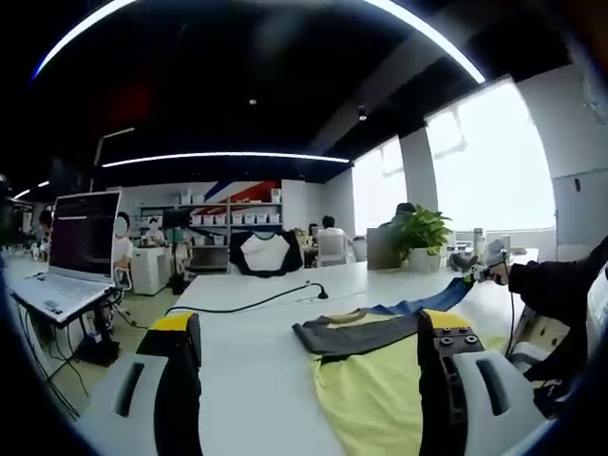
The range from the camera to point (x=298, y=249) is 1.35 m.
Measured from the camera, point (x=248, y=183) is 5.38 m away.
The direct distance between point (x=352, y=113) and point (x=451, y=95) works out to 1.61 m.
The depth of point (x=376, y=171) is 3.92 m.
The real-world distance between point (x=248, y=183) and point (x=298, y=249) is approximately 4.57 m.
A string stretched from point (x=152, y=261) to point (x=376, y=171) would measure 4.61 m.
